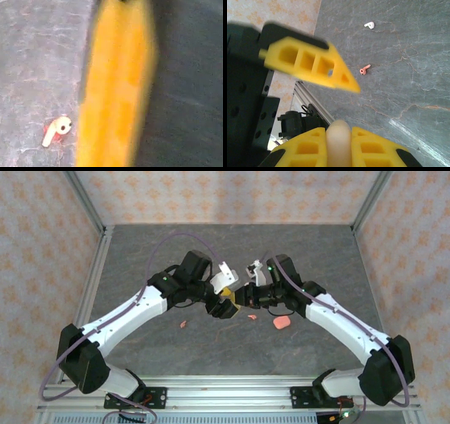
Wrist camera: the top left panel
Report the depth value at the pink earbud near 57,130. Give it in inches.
About 12.0 in.
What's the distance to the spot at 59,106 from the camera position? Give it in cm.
About 31.7 cm.
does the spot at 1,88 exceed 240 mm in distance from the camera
Yes.
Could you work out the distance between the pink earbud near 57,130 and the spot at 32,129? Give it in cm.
About 2.2 cm.
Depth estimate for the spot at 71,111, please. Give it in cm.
About 31.6 cm.
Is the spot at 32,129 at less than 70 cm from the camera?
Yes.
